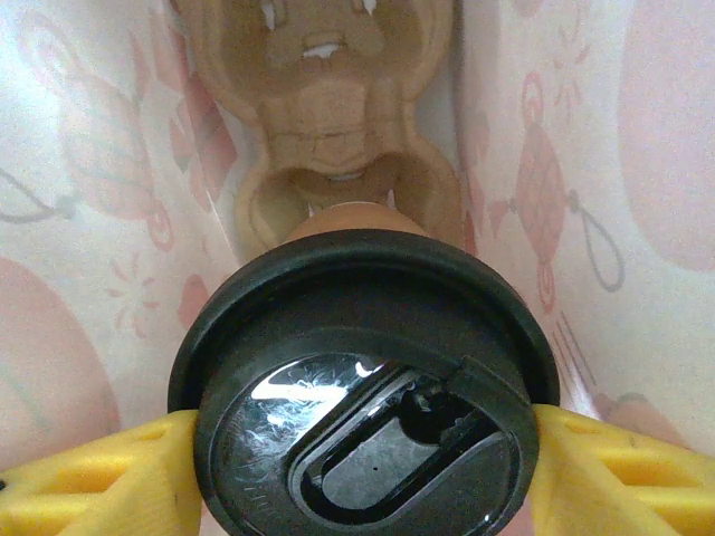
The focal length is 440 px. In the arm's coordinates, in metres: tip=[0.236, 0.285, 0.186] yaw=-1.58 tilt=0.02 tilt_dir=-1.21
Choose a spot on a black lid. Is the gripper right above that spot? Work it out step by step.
Black lid: at (363, 380)
Where the gripper would land: (363, 433)
Error right in the picture ≈ 0.000 m
Error up in the picture ≈ 0.022 m
Picture right, in the arm's axes = (cos(yaw), sin(yaw)) = (cos(-1.58), sin(-1.58)) = (-0.009, -1.000)
Picture up, in the arm's axes = (-sin(yaw), cos(yaw)) = (1.000, -0.009)
Move = error right × picture right + error up × picture up = 0.000 × (-0.009, -1.000) + 0.022 × (1.000, -0.009) = (0.022, 0.000) m
Goal = tip + move = (0.236, 0.285) + (0.022, 0.000) = (0.258, 0.285) m
Distance to move = √(0.022² + 0.000²) = 0.022 m
Lined up (within 0.02 m)? 0.022 ≥ 0.02, so no
